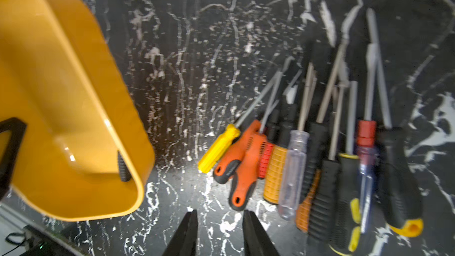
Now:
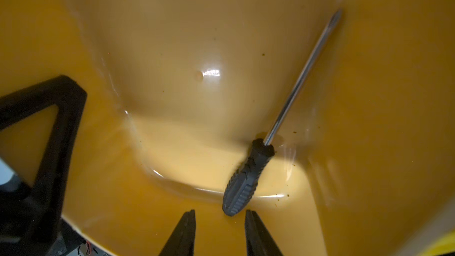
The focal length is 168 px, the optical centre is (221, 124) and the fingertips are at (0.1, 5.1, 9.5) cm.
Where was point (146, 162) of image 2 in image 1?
[74, 164]
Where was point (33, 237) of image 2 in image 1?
out of view
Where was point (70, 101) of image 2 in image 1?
[18, 128]
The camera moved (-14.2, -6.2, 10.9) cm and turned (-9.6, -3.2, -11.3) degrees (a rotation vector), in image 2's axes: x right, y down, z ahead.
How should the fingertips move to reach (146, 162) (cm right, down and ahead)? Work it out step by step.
Same point in image 1: (74, 164)
Lens distortion: small
Without the rotation = (74, 164) rotated by (9.6, 3.2, 11.3) degrees = (89, 107)
Disparity in x = 89 - 146 = -57 px
Pixels from centre = 89 - 221 = -132 px
Depth = (focal length * move right - pixels from centre * move ahead) / disparity = (168 * (-14.2) - (-132) * 10.9) / (-57) = (-2385.6 - (-1438.8)) / (-57) = -946.8 / (-57) = 16.6 cm
Right of the camera: about -7.4 cm
Down from the camera: about 3.5 cm
Offset = (right, down, depth) - fingertips = (-7.4, 3.5, 16.6) - (0.1, 5.1, 9.5) = (-7.5, -1.6, 7.1) cm
Is that point where the fingertips would close? no
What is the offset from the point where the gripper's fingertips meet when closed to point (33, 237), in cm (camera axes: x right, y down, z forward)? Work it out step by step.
Same point in image 1: out of view, so can't triangulate
Depth by eye: about 7.7 cm
Right of the camera: about -8.6 cm
Down from the camera: about 4.8 cm
Offset = (right, down, depth) - fingertips = (-8.6, 4.8, 7.7) - (0.1, 5.1, 9.5) = (-8.7, -0.3, -1.8) cm
Is that point where the fingertips would close? no
